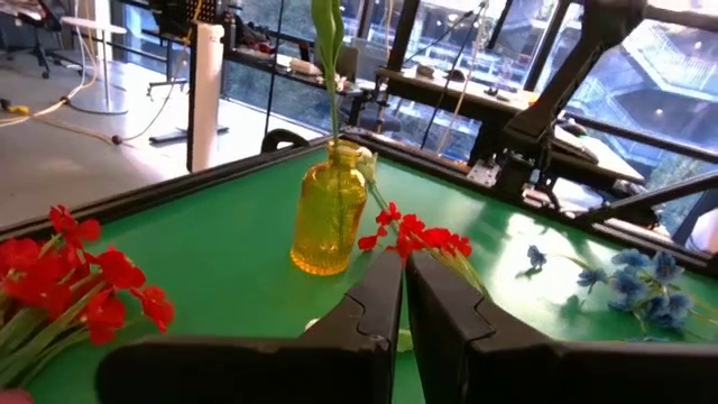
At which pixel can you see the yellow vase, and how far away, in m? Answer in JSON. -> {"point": [328, 219], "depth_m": 0.35}
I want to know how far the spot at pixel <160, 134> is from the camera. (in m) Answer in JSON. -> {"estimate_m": 3.08}
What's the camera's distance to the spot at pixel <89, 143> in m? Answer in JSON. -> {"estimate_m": 2.66}
